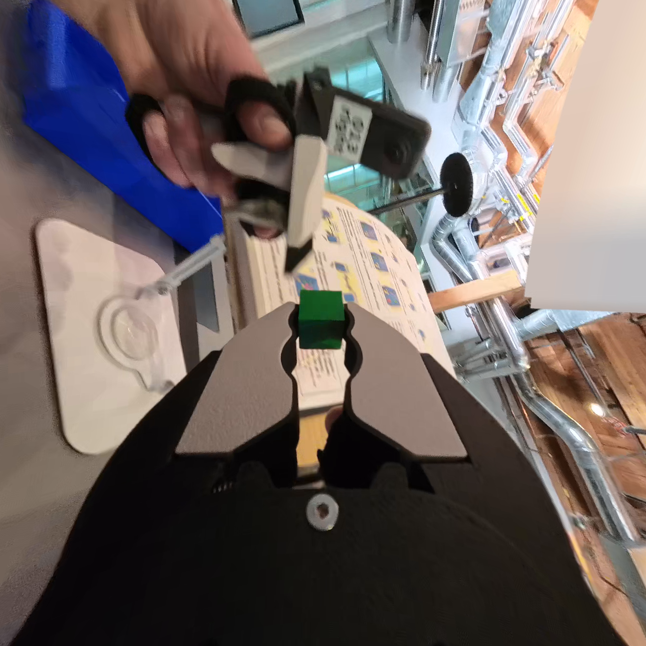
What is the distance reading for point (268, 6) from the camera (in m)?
1.320

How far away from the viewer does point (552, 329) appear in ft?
7.986

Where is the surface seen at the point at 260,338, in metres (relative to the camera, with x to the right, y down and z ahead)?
(-0.023, 0.006, 0.100)

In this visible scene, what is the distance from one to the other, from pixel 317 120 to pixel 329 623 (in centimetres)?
17.6

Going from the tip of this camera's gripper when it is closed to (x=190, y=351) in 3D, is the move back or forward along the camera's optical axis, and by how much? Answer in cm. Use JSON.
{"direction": "forward", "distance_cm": 27.6}

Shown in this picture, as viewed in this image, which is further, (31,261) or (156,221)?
(156,221)

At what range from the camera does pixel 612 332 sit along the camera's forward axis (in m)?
2.430

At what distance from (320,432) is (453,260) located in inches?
156.68

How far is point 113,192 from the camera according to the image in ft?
1.149

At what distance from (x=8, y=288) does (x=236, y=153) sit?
21.8cm

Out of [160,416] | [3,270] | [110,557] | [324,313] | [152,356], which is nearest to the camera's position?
[110,557]

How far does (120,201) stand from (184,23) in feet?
0.937

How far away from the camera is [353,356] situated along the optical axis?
0.329ft

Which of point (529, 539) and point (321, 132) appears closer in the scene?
point (529, 539)

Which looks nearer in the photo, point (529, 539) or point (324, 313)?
point (529, 539)

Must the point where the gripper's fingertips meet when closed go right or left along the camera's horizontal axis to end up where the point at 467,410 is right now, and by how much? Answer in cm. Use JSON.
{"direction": "right", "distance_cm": 4.0}

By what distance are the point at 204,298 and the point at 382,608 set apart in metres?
0.531

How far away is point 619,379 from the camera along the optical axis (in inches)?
92.22

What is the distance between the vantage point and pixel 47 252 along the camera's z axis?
24.4 centimetres

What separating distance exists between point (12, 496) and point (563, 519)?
516.6 cm

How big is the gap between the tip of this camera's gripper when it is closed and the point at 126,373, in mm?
262

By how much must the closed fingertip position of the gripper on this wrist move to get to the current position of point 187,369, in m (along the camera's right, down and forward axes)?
(-0.198, 0.077, 0.254)

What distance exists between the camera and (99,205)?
1.056ft

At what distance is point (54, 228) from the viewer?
255 millimetres

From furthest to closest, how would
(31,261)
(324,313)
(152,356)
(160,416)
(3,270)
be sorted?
(152,356), (31,261), (3,270), (324,313), (160,416)

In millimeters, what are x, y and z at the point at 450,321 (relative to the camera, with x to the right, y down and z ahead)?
(1854, -22, 3956)

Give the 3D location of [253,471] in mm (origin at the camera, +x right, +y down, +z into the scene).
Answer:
(-15, 32, 59)
